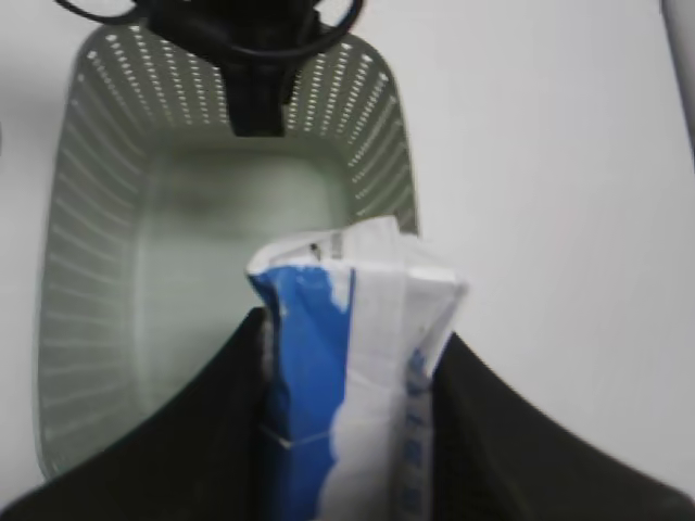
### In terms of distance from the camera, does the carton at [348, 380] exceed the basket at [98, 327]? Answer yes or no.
no

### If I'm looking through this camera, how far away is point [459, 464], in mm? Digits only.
76

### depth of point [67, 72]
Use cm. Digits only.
38

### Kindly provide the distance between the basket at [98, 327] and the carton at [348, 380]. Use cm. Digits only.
28

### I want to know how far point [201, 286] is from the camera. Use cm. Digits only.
37

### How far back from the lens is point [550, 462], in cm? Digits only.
7

